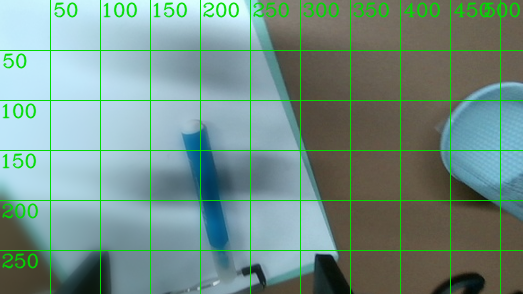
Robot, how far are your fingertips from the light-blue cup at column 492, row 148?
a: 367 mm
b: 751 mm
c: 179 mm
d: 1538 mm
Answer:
c
